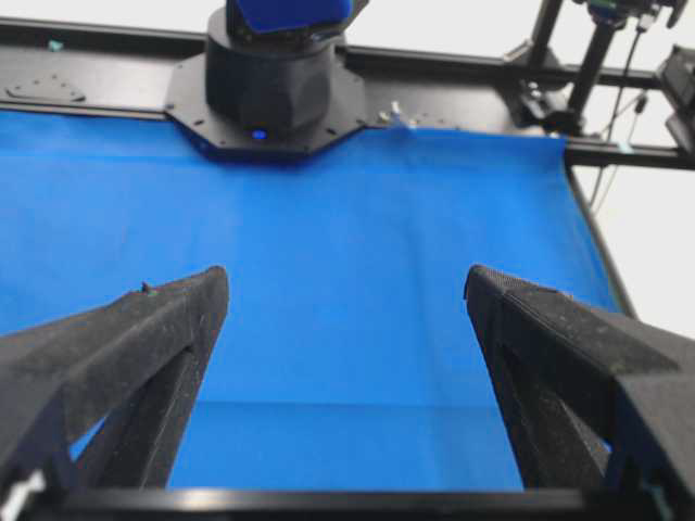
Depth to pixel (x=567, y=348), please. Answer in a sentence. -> The range from the camera to pixel (x=567, y=348) is 0.104 meters.
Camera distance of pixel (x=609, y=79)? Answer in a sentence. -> In this image, the depth of pixel (x=609, y=79) is roughly 0.819 meters.
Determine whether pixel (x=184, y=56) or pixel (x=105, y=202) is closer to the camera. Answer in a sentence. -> Of pixel (x=184, y=56) and pixel (x=105, y=202), the camera is closer to pixel (x=105, y=202).
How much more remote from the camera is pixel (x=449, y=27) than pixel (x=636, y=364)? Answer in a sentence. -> The difference in camera distance, pixel (x=449, y=27) minus pixel (x=636, y=364), is 0.792 meters.
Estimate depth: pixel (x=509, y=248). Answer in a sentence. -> The z-distance from the camera to pixel (x=509, y=248) is 0.602 meters.
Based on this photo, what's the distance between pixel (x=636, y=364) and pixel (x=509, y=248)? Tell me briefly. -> Straight-line distance, pixel (x=636, y=364) to pixel (x=509, y=248): 0.519 meters.
